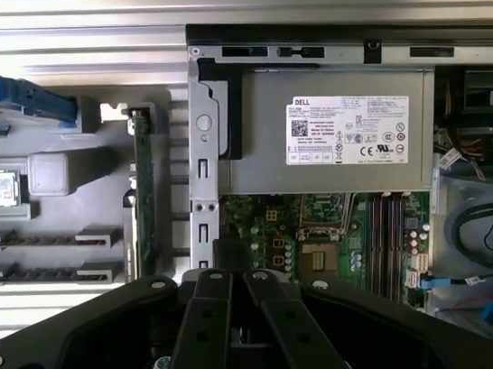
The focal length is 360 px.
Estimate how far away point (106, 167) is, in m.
0.36
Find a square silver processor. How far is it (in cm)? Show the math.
Location: (0, 184)
Opposite edges: (1, 171), (1, 206)
Size in pixels = 206 - 171 = 35 px
Real size ≈ 3.5 cm
Distance = focal length × real size / size in pixels = 360 × 3.5 / 35 = 36.0 cm
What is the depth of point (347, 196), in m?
0.35
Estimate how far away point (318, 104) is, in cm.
22.2
